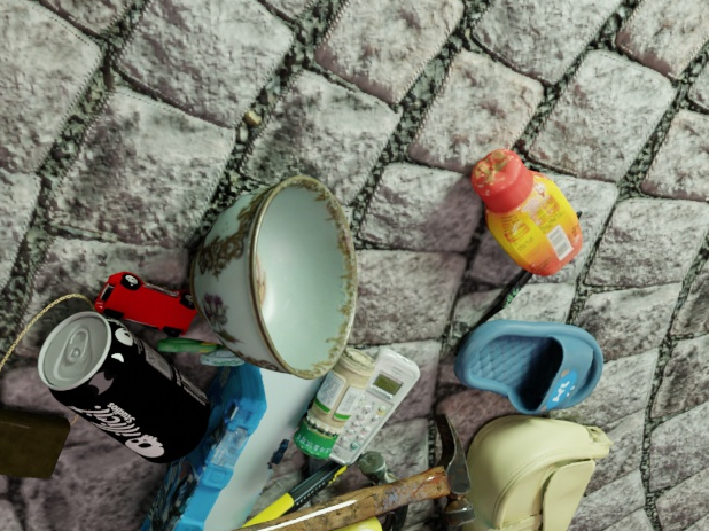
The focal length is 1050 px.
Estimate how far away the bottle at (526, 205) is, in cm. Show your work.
Edges: (484, 155), (566, 264)
Real span parallel to the image plane ~ 12.3 cm
Span in the image = sqrt((566 - 484)**2 + (264 - 155)**2) = 136 px
Distance from the camera = focal length * real span / span in the image = 1050 * 12.3 / 136 = 95.0 cm
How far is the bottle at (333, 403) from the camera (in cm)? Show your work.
Edges: (365, 352), (305, 454)
Real span parallel to the image plane ~ 11.4 cm
Span in the image = sqrt((365 - 305)**2 + (454 - 352)**2) = 118 px
Distance from the camera = focal length * real span / span in the image = 1050 * 11.4 / 118 = 101.4 cm
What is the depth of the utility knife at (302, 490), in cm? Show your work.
Edges: (252, 525), (339, 464)
Real span parallel to the image plane ~ 11.1 cm
Span in the image = sqrt((339 - 252)**2 + (525 - 464)**2) = 106 px
Distance from the camera = focal length * real span / span in the image = 1050 * 11.1 / 106 = 110.0 cm
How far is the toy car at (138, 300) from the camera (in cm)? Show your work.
Edges: (102, 288), (192, 320)
Real span parallel to the image plane ~ 8.0 cm
Span in the image = sqrt((192 - 102)**2 + (320 - 288)**2) = 96 px
Distance from the camera = focal length * real span / span in the image = 1050 * 8.0 / 96 = 87.5 cm
